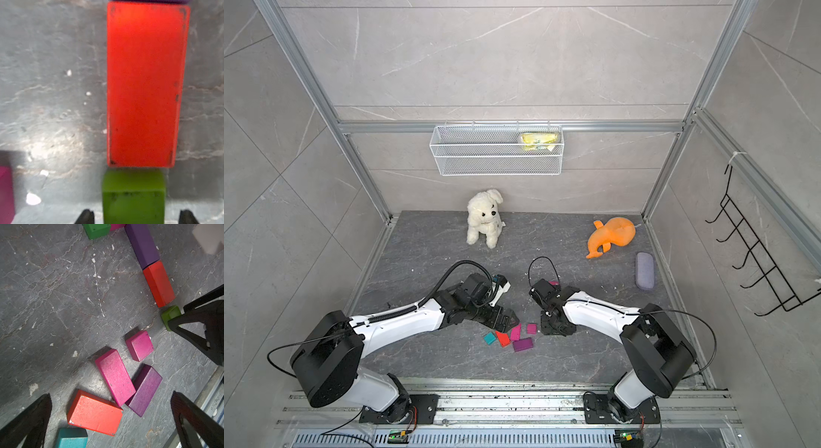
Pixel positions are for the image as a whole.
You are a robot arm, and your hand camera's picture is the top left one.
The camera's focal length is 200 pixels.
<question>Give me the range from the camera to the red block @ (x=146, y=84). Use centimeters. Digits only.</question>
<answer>7.7</answer>
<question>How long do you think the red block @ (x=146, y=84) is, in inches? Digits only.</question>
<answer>2.3</answer>
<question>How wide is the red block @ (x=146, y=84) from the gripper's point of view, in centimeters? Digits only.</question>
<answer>2.8</answer>
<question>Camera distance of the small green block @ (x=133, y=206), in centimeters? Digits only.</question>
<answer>9.2</answer>
